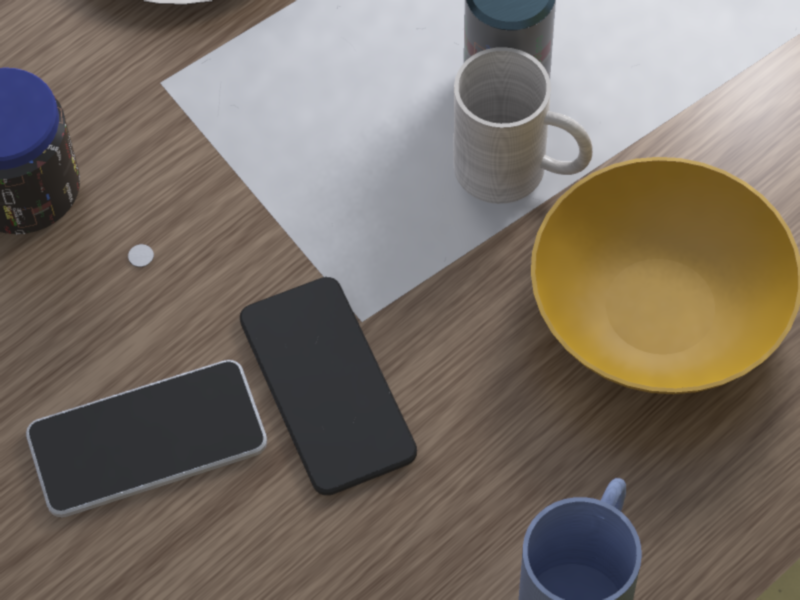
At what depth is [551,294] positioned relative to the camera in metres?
1.577

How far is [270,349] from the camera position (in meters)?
1.584

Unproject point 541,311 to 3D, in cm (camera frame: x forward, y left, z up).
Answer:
(154.3, -9.8, -0.8)

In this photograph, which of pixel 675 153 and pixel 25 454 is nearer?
pixel 25 454

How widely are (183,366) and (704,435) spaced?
1.223 feet

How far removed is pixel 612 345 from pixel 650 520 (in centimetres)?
13.5

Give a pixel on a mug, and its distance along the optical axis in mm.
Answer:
(510,148), 1585 mm

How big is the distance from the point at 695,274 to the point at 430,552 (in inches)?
11.39

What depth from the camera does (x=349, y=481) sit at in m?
1.533

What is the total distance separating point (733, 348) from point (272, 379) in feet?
1.074

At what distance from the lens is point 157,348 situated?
1596 mm

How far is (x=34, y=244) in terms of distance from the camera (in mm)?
1640

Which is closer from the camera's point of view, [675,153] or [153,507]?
[153,507]

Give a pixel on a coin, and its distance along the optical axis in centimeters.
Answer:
(140, 256), 163.1 centimeters

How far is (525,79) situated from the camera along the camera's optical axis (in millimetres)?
1614

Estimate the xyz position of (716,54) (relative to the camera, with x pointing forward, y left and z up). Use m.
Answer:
(1.712, -0.244, 0.189)

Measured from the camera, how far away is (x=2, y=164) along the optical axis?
1.561 metres

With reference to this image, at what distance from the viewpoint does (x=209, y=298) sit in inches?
63.59
